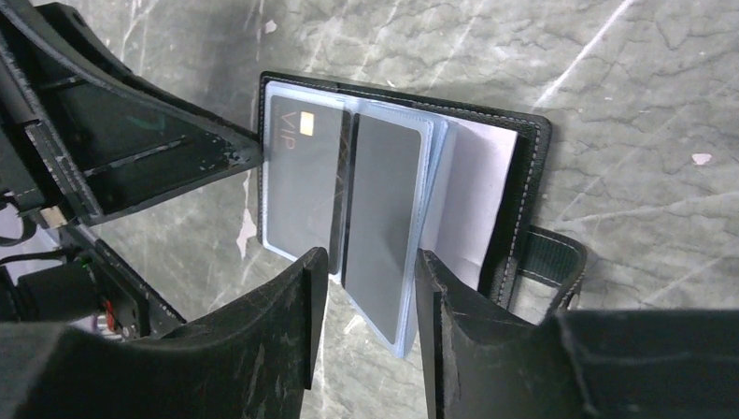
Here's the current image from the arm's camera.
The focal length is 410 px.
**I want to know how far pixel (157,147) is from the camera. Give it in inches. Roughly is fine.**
8

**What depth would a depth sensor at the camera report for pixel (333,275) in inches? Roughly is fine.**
9

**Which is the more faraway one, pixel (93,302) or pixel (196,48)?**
pixel (93,302)

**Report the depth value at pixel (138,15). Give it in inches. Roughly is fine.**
12

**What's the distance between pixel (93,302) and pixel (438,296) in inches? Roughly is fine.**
18

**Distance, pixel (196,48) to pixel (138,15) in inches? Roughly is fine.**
3

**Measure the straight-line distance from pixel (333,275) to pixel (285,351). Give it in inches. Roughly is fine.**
5

